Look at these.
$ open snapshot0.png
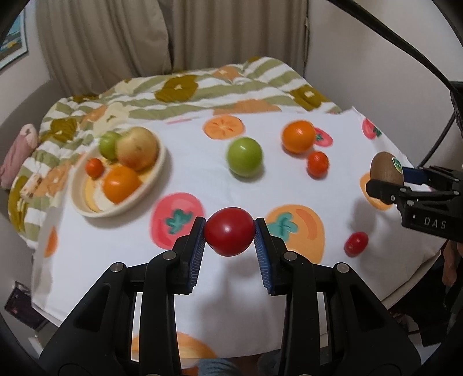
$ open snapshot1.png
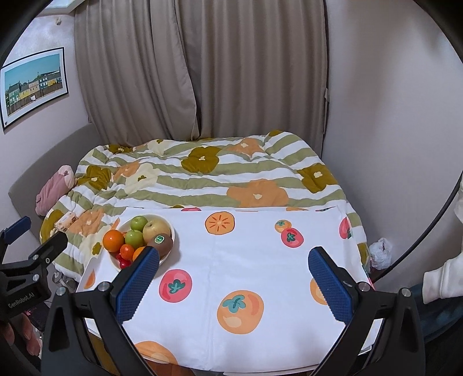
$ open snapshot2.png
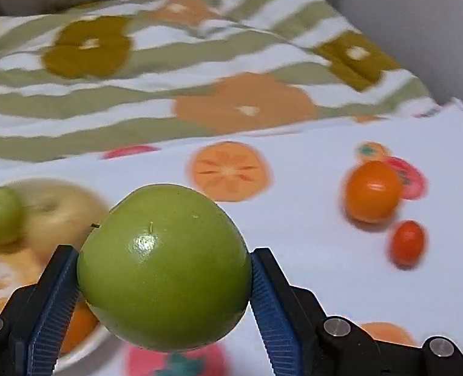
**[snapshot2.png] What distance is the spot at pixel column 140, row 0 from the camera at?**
Around 114.4 cm.

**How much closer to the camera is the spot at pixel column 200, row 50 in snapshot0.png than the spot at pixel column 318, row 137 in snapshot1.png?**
27.3 cm.

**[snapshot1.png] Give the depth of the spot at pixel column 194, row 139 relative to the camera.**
Around 132.5 cm.

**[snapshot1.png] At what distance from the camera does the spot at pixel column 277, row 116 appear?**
Around 128.3 cm.

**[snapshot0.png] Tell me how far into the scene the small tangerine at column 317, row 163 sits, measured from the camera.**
Around 24.3 cm.

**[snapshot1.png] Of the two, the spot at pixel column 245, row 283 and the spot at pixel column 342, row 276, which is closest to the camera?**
The spot at pixel column 342, row 276.

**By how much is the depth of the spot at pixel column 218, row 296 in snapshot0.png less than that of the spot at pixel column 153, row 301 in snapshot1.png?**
14.9 cm.

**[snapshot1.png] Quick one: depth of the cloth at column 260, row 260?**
Around 38.4 cm.

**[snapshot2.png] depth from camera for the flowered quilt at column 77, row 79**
Around 80.5 cm.

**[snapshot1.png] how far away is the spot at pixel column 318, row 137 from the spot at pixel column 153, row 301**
Around 152.2 cm.

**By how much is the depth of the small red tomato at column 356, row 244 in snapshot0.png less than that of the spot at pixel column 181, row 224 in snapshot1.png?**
31.9 cm.

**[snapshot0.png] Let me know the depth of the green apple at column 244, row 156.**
Around 23.3 cm.

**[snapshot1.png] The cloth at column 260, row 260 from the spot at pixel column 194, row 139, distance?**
Around 117.4 cm.

